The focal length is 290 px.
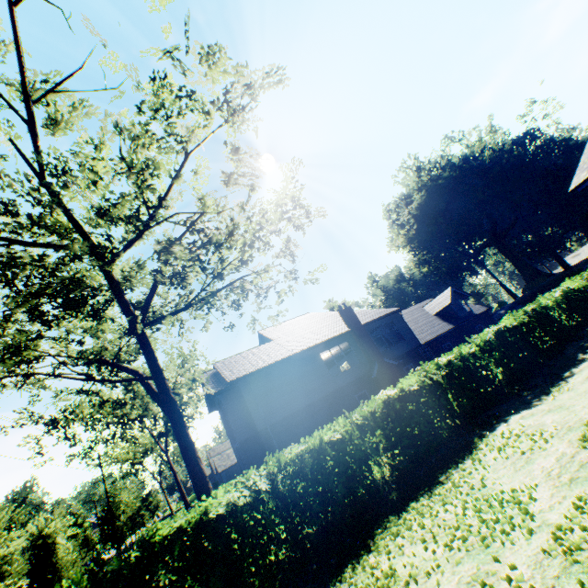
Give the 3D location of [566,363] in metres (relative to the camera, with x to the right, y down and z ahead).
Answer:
(11.19, 2.85, 12.08)

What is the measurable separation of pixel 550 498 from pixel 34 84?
1320 cm

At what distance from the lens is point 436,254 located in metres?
56.0

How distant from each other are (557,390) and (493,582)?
8.71m

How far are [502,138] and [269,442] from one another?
5666 centimetres

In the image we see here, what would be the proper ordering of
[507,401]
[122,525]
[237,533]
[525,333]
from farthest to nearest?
[122,525], [525,333], [507,401], [237,533]

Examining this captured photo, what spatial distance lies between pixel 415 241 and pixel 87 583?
58305 mm

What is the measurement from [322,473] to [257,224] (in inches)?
299

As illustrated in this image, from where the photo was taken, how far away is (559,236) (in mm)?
53844

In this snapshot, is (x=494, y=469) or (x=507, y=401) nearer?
(x=494, y=469)

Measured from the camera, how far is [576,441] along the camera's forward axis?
5988 mm

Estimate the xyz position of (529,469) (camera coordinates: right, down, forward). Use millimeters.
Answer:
(4769, 3560, 5949)

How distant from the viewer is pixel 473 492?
6227mm

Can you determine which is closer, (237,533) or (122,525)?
(237,533)

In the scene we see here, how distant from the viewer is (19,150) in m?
6.39

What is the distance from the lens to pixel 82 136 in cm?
770

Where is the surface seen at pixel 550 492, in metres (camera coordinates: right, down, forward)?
(4.36, 3.37, 4.99)

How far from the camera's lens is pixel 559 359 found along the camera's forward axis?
41.7 ft

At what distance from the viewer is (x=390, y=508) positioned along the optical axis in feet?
25.3

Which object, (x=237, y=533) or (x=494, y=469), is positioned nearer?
(x=494, y=469)

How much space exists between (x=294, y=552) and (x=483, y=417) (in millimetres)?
7916

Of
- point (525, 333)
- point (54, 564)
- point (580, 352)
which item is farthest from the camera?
point (54, 564)

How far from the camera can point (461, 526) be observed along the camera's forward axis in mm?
5289
